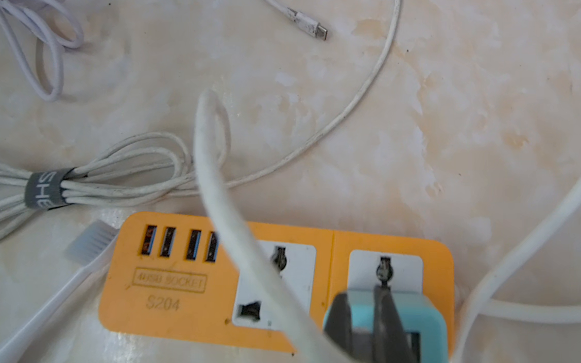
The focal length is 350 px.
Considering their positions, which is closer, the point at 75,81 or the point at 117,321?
the point at 117,321

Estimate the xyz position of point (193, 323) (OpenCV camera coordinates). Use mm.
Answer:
(-38, 55, 170)

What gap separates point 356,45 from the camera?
212 millimetres

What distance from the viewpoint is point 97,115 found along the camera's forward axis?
240 millimetres

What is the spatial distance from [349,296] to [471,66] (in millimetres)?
151

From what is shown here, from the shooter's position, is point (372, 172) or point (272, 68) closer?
point (372, 172)

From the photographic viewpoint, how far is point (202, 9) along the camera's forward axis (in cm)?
24.0

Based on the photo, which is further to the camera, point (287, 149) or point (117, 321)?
point (287, 149)

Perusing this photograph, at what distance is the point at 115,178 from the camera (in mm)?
230

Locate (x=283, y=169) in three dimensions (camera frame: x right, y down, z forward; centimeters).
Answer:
(-0.3, -0.8, 20.9)

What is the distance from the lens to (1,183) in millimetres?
241

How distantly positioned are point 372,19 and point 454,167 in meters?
0.106

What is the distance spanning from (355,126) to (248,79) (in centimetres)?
7.5

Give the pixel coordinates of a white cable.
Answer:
(225, 198)

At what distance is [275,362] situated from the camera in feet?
0.633

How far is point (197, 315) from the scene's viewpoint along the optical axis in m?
0.170

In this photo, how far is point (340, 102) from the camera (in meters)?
0.208

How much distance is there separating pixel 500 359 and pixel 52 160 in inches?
10.66
